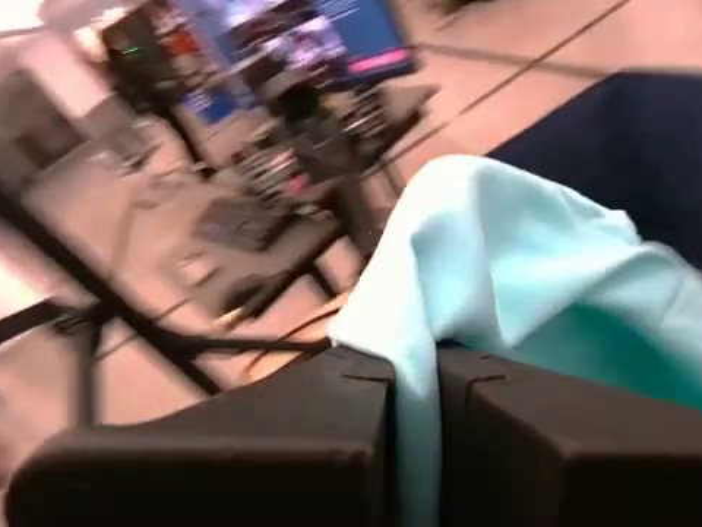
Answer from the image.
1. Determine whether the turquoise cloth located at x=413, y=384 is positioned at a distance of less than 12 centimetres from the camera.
Yes
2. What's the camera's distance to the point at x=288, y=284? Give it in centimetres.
107.8 centimetres
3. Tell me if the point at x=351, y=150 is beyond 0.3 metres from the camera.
Yes
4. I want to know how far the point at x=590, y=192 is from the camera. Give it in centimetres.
67.0 centimetres
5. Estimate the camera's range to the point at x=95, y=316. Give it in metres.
0.657 metres
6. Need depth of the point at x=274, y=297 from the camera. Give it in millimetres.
1064 millimetres
